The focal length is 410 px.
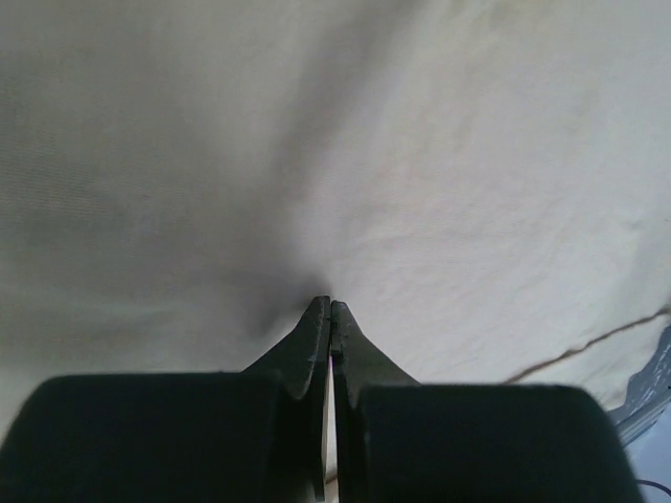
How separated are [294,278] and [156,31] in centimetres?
8.3

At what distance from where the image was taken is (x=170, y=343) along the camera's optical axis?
12.9 centimetres

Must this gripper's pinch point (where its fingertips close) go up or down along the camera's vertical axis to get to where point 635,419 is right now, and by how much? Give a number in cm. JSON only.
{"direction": "down", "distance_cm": 22.1}

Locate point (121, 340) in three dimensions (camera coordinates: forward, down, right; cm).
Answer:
(12.0, 2.5, -6.4)

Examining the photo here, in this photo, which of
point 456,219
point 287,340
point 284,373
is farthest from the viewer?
point 456,219

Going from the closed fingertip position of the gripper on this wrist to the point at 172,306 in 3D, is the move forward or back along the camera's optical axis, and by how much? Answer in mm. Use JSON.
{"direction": "back", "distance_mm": 26}

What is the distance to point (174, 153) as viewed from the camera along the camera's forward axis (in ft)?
0.341

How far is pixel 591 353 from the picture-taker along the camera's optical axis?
13.75 inches

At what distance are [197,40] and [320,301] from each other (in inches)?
3.32

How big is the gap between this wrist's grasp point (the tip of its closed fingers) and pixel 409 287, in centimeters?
4.6

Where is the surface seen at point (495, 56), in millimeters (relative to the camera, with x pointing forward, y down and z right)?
(145, -71, 57)

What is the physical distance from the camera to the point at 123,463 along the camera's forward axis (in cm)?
3.0

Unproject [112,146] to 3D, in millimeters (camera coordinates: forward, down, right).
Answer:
(96, -26, -53)

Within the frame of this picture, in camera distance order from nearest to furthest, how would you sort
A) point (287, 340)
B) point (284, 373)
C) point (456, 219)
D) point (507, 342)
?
point (284, 373) → point (287, 340) → point (456, 219) → point (507, 342)

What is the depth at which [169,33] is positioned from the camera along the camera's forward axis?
0.092 m

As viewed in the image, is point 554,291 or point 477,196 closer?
point 477,196

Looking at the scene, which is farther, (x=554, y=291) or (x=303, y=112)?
(x=554, y=291)

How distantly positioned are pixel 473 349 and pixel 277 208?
163mm

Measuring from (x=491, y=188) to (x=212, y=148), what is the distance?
12.2 centimetres

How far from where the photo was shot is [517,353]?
0.897 ft

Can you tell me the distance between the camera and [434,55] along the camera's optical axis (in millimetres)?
131

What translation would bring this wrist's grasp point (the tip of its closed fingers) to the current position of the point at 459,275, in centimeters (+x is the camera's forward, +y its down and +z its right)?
(4.6, -1.0, 6.1)

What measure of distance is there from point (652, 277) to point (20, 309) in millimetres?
430

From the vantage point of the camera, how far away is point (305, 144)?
0.122m

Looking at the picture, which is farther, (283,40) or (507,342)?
(507,342)

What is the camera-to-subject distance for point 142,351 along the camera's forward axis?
0.410 feet
